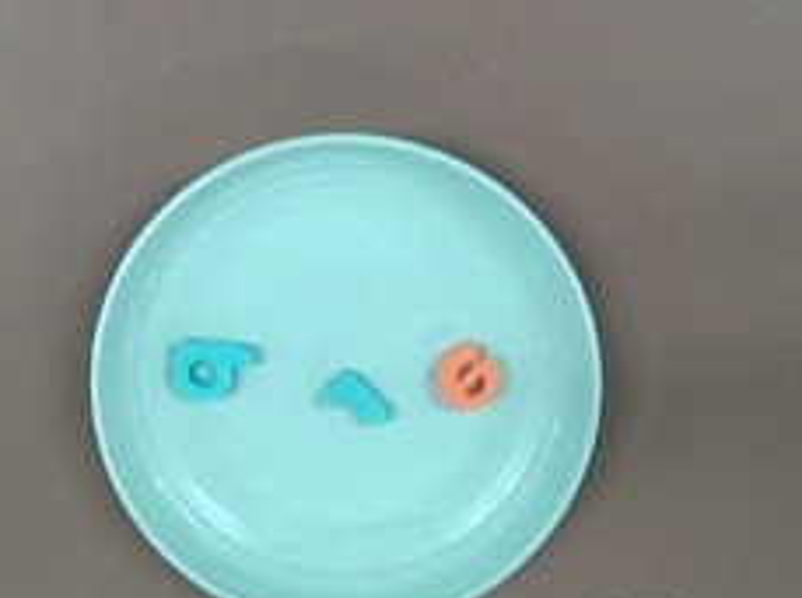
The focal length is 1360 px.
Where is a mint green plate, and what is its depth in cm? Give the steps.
Position in the image: (344, 257)
Endpoints: (92, 382), (600, 382)
Apparent size = 600 - 92 = 508 px
True size ~ 20.0 cm
Distance from the camera = focal length * true size / apparent size = 1360 * 20.0 / 508 = 53.5 cm
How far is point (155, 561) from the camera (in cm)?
56.3
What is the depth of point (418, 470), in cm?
55.3
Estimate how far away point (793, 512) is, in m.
0.554
